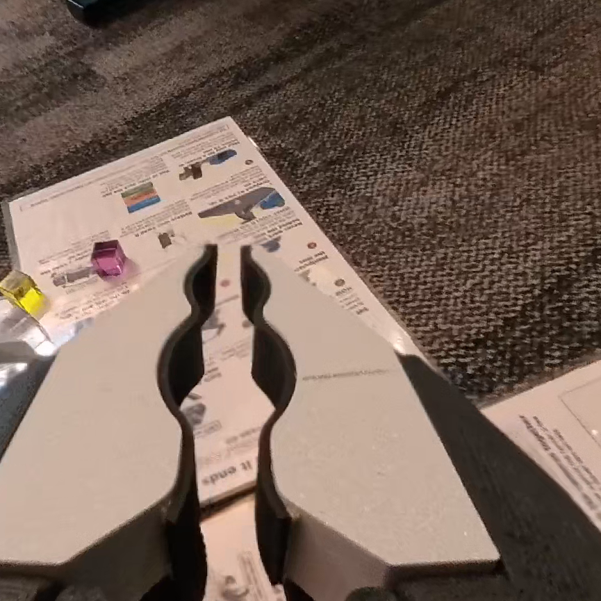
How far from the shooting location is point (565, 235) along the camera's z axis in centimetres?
50.2

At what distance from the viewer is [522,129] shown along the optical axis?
59.8 centimetres

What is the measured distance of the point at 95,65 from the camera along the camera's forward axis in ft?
2.624

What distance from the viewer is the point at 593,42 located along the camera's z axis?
0.687 meters

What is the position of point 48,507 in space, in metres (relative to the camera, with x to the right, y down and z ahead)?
(-0.032, 0.026, 0.067)

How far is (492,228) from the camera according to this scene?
51.4 centimetres

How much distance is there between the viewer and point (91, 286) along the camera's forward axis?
1.689 ft

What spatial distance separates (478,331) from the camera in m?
0.447

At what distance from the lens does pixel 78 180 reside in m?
0.625

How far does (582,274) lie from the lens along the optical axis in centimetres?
47.3

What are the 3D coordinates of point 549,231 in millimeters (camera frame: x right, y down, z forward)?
(206, -60, 508)

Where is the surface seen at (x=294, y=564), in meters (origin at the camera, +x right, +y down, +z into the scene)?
(-0.001, 0.034, 0.074)
